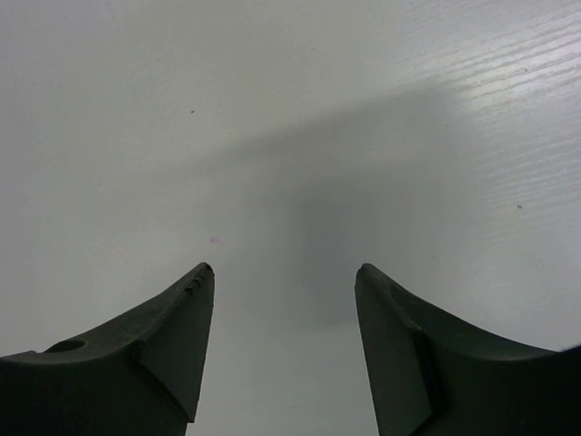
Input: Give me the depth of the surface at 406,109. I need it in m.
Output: About 0.225 metres.
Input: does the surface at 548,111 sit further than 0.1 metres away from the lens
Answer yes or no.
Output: Yes.
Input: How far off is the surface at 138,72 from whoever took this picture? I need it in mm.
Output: About 275 millimetres.
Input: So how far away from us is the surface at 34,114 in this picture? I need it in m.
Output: About 0.317 metres.
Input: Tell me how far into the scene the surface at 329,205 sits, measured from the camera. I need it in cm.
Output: About 25.5 centimetres.
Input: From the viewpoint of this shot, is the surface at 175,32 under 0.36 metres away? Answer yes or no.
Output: Yes.
